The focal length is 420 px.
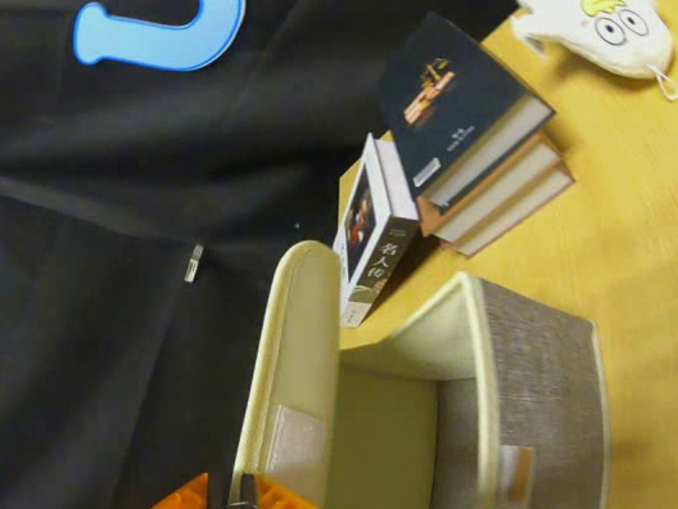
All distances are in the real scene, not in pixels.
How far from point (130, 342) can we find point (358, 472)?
77.1cm

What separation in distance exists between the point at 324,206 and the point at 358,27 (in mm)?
487

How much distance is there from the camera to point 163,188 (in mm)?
931

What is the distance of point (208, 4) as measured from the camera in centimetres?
54.7

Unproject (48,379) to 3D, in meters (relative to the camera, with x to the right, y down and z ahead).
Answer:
(-0.647, 0.318, 0.746)

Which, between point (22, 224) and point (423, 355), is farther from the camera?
point (22, 224)

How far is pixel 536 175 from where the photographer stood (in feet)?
1.164

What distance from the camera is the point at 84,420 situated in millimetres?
744

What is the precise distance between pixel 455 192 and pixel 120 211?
0.878m

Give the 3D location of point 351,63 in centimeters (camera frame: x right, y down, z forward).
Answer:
(4.1, -37.5, 66.1)

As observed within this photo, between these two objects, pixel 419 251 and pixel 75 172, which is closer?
pixel 419 251

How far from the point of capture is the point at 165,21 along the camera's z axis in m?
0.564

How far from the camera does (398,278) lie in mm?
598

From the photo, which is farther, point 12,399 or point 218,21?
point 12,399

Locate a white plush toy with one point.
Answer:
[593, 12]

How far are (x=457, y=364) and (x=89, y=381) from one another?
0.833 metres

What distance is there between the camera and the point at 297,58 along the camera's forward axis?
2.147 feet

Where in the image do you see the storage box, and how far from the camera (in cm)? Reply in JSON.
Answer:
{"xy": [536, 429], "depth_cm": 19.6}

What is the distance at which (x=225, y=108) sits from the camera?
0.745 metres
